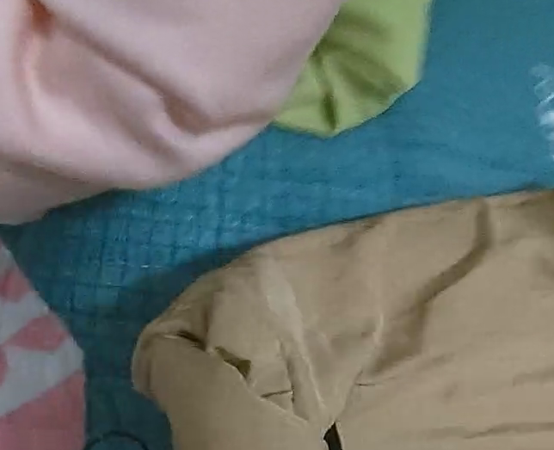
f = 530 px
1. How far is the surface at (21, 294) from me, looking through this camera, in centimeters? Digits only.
15.0
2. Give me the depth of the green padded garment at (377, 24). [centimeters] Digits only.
17.7
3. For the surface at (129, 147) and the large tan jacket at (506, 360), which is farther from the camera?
large tan jacket at (506, 360)
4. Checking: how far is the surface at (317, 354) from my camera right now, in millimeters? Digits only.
142
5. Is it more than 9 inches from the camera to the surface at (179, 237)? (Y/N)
N
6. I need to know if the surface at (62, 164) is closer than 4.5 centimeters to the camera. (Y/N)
N
